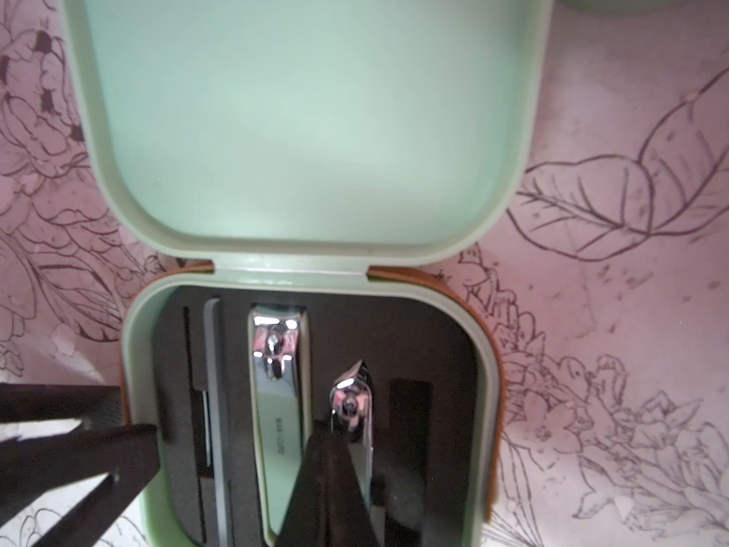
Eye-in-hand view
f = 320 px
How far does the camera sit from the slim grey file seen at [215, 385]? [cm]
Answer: 9 centimeters
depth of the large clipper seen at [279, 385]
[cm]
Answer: 9 centimeters
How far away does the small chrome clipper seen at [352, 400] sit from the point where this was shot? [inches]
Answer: 4 inches
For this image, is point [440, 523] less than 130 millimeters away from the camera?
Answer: Yes
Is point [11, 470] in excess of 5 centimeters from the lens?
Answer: Yes
